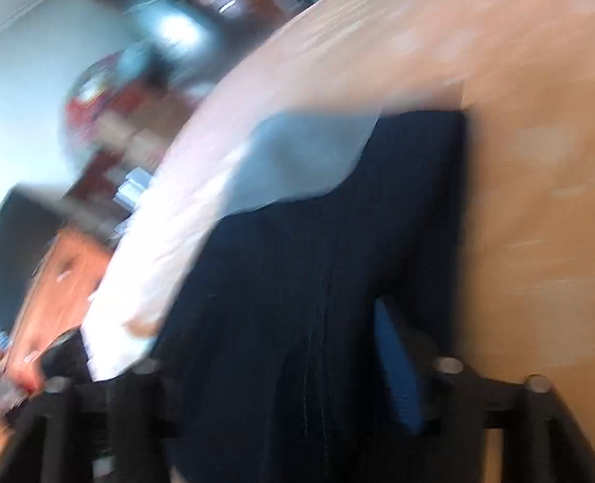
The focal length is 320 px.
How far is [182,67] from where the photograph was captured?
1932 mm

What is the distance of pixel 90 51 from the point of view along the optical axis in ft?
5.575

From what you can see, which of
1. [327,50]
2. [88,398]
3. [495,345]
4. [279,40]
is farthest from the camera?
[279,40]

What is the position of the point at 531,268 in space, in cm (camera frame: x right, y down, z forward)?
(9.4, 1.2, 10.4)

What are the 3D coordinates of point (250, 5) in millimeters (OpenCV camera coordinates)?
(-289, -1448, 1563)

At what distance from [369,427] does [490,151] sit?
0.484 feet

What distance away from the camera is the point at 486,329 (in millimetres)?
108

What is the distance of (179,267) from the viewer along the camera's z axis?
412 millimetres

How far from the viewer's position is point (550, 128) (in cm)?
11.8

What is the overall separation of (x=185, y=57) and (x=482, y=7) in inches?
89.73

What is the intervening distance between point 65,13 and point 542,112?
301.7cm

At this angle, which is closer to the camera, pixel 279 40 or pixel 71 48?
pixel 279 40

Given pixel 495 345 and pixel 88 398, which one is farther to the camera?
pixel 495 345

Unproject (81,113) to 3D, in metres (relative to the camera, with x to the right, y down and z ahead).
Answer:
(-1.368, -0.792, 1.562)

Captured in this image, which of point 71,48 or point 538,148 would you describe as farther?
point 71,48

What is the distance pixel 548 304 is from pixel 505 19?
0.746 ft

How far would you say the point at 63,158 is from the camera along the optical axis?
157.4cm

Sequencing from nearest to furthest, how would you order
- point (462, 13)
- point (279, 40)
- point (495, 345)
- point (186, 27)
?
point (495, 345)
point (462, 13)
point (279, 40)
point (186, 27)

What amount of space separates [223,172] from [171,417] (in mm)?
449

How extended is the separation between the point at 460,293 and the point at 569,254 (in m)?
0.052

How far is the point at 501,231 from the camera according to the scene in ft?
0.402

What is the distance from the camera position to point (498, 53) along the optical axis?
0.544ft

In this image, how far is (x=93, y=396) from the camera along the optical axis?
0.211ft
